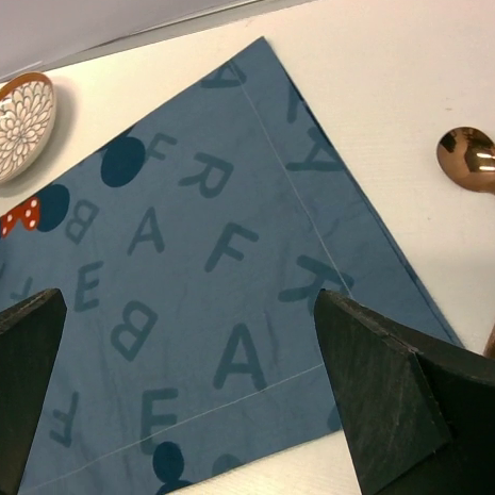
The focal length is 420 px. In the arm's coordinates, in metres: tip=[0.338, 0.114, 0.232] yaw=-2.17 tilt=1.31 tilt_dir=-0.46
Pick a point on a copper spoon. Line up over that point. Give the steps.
Copper spoon: pixel (472, 161)
Spot straight below the gripper: (329, 367)
Offset right in the picture ≈ 0.131 m
Offset up in the picture ≈ 0.140 m
Picture right, in the arm's axes = (cos(yaw), sin(yaw)) = (cos(-2.17), sin(-2.17)) = (-0.564, -0.826)
Picture up, in the arm's axes = (-sin(yaw), cos(yaw)) = (0.826, -0.564)
Move = offset right × picture right + offset up × picture up = 0.131 × (-0.564, -0.826) + 0.140 × (0.826, -0.564) = (0.042, -0.187) m
Goal = tip + move = (0.338, 0.114) + (0.042, -0.187) = (0.380, -0.073) m
Distance to move = √(0.042² + (-0.187)²) = 0.192 m
Lined up to begin with (within 0.02 m)? 0.192 ≥ 0.02, so no
